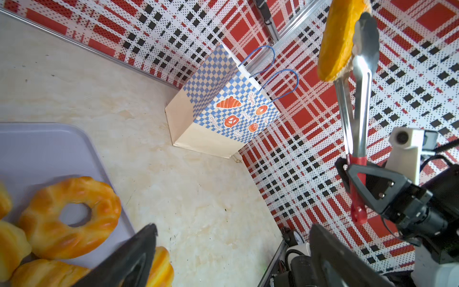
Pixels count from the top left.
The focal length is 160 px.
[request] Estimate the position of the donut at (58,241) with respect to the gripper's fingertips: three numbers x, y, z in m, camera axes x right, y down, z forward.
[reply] (-0.211, 0.063, 0.102)
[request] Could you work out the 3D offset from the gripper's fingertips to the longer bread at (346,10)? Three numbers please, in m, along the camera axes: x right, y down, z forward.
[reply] (0.146, -0.208, 0.112)
